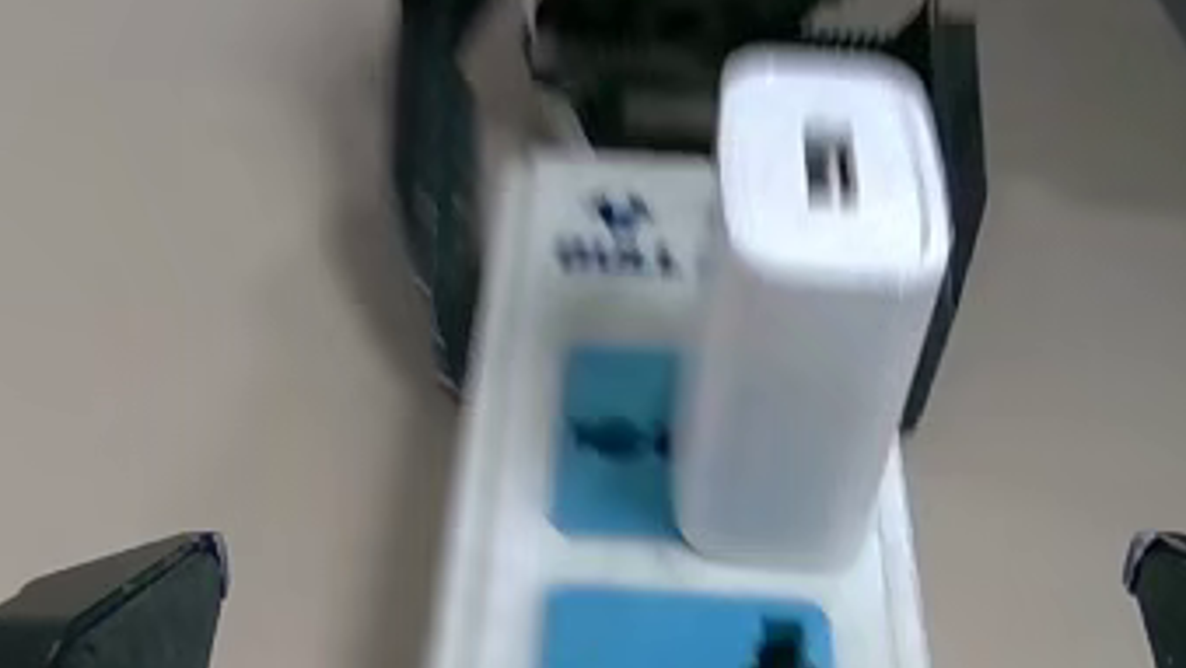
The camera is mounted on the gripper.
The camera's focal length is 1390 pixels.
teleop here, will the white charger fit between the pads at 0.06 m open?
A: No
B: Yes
B
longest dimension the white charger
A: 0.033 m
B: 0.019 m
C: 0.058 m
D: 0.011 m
C
